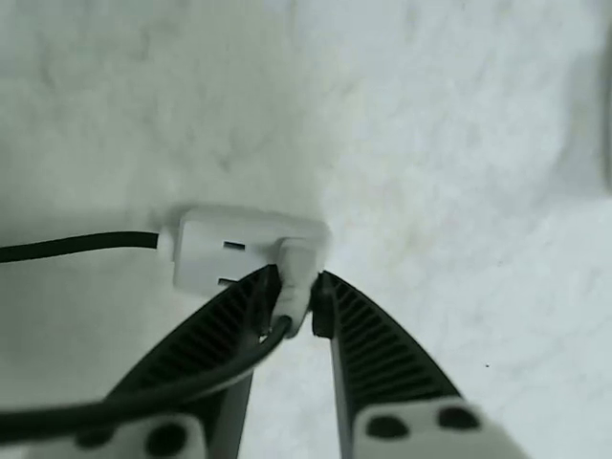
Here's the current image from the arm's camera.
- Out of the plug near (295, 257) and point (496, 289), which one is the farther away?
a) point (496, 289)
b) the plug near (295, 257)
- a
- Out of point (557, 257) and point (240, 285), which one is the farther away?
a) point (557, 257)
b) point (240, 285)
- a
- depth of the socket near (229, 250)
a) 228 millimetres
b) 140 millimetres
- b
- Depth of point (360, 178) from the viewer?
a) 302 millimetres
b) 142 millimetres
- b
- In this picture, how far from the camera is point (596, 278)?
a) 228 millimetres
b) 154 millimetres
c) 70 millimetres
d) 103 millimetres
- b
- Find the distance between point (200, 228) and the camera.
a) 138 millimetres
b) 301 millimetres
- a
